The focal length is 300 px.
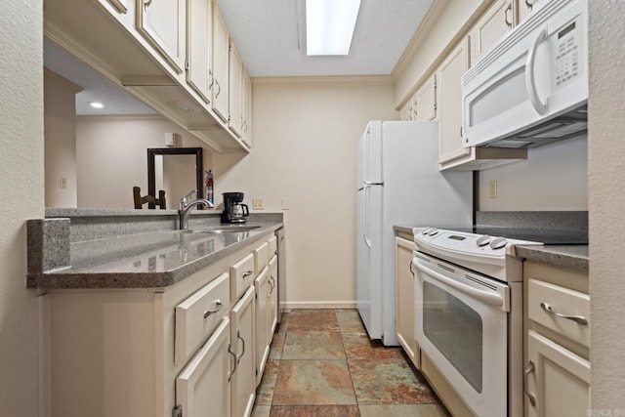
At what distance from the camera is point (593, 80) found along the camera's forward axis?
1.41ft

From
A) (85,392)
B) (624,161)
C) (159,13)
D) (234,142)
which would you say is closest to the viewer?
(624,161)

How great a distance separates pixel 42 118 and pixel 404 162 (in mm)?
1979

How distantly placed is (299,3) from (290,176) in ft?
5.07

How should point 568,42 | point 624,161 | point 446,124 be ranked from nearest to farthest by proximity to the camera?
point 624,161 → point 568,42 → point 446,124

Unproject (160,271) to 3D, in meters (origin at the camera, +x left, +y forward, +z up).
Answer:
(0.30, 0.59, -0.12)

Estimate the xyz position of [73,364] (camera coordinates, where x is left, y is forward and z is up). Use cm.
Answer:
(46, 58, -30)

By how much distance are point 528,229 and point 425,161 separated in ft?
2.56

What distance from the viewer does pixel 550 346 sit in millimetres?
835

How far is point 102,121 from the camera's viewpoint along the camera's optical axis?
4.08ft

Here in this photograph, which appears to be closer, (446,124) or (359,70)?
(446,124)

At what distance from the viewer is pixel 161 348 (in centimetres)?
59

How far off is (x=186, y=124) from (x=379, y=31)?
5.30 feet

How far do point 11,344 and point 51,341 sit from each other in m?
0.06

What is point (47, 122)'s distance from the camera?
0.95 meters

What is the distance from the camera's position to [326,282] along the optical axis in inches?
124

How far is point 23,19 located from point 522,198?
214 centimetres

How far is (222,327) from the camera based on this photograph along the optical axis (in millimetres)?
935

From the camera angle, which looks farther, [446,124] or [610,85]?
[446,124]

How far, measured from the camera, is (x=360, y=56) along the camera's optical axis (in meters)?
2.69

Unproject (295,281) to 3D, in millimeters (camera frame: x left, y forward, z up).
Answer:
(177, 3154, -760)

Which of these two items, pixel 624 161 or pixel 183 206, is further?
pixel 183 206

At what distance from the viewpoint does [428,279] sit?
157cm
